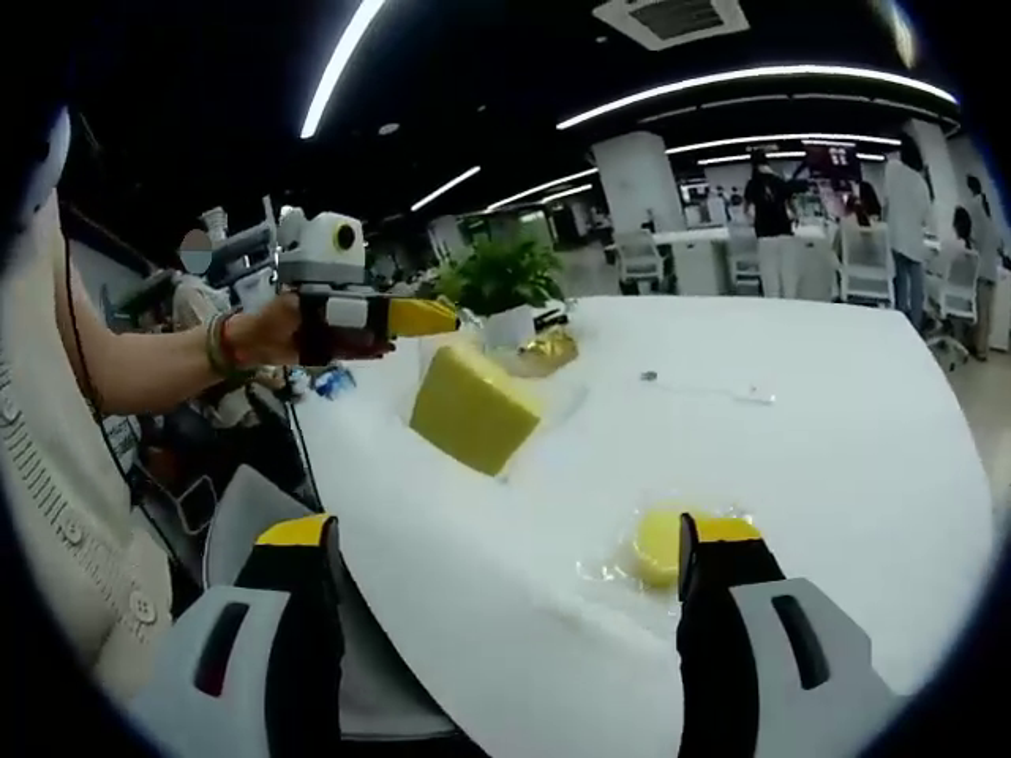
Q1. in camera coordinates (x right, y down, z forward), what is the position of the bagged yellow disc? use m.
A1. [0.134, 0.159, 0.258]

